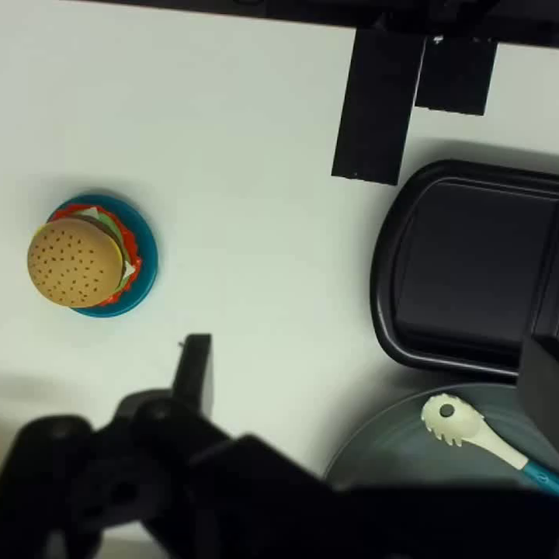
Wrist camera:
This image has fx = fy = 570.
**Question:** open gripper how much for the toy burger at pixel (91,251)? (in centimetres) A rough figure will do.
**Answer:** That'd be about 9 cm.

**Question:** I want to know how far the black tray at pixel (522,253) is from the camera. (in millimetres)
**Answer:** Looks like 429 mm.

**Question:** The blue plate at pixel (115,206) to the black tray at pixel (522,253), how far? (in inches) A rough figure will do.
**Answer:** I'd say 12 in.

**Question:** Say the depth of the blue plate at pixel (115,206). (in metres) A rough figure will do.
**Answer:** Roughly 0.45 m.

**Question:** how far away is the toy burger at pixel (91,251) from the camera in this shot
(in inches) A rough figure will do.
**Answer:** Roughly 16 in.

